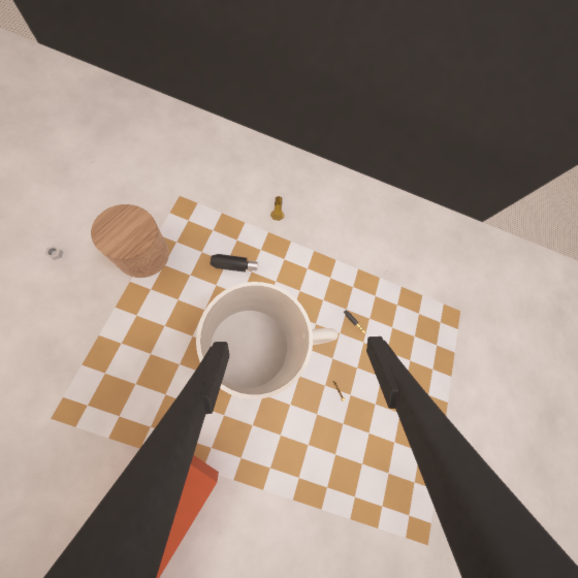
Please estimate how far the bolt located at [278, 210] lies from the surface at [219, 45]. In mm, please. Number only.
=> 414
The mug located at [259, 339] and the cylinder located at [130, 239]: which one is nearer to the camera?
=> cylinder
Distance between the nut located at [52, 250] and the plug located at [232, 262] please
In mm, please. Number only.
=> 195
